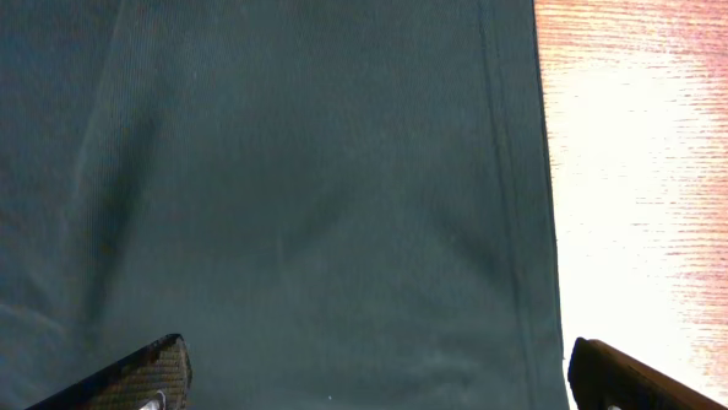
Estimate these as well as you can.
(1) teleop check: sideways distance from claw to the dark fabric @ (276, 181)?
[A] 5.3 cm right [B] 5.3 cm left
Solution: B
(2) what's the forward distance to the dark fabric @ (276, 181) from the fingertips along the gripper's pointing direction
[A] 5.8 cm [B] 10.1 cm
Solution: B
